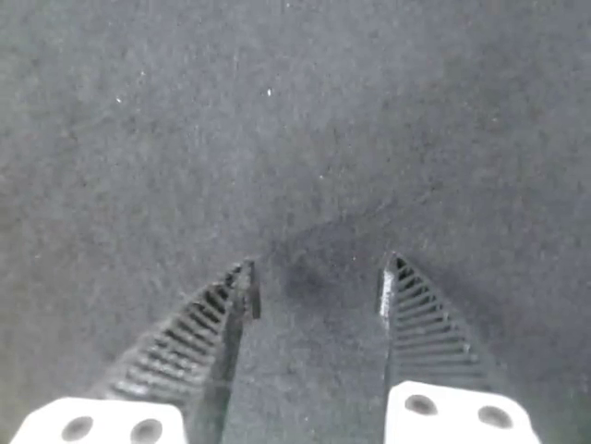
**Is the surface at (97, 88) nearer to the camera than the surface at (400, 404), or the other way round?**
The surface at (400, 404)

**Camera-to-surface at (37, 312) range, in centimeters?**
14.2 cm

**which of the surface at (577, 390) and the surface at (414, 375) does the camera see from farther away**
The surface at (577, 390)

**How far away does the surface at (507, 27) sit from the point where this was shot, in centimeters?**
12.7 cm

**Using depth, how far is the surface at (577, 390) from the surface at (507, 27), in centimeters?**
11.6 cm

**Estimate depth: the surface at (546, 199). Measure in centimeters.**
13.0 cm

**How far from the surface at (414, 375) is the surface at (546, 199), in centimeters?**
8.0 cm

